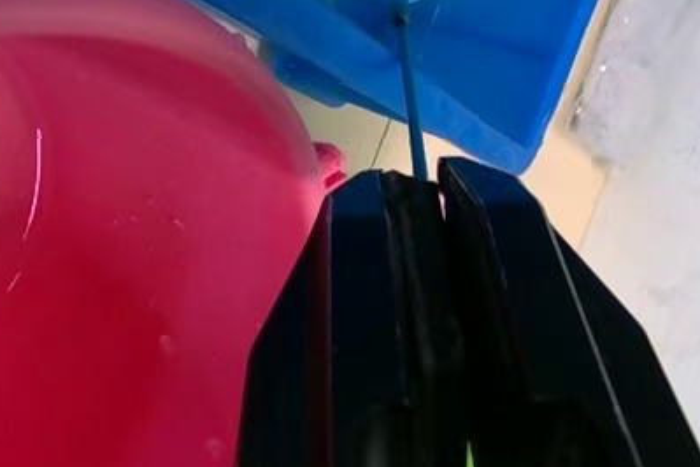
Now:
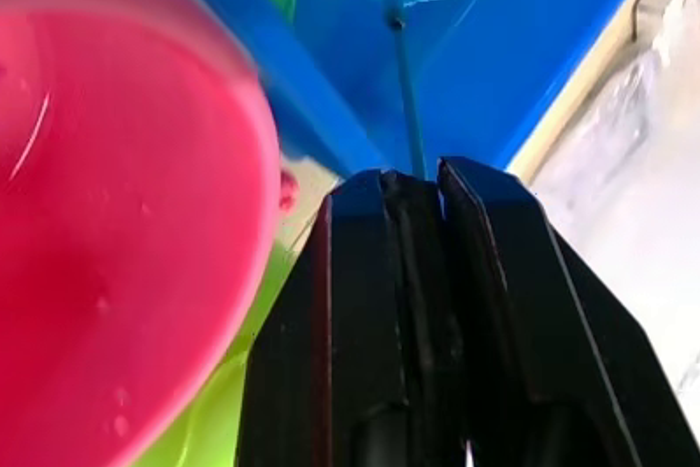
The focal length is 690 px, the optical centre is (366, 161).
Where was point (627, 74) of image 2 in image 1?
out of view
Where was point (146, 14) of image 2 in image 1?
moved
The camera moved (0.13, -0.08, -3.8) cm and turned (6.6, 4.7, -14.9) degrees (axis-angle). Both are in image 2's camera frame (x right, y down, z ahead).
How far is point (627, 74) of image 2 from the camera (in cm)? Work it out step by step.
Match in image 1: out of view, so can't triangulate
Depth ≈ 56.1 cm
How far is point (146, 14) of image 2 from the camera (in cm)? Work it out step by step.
Match in image 1: it moved, so can't triangulate
Depth ≈ 9.4 cm
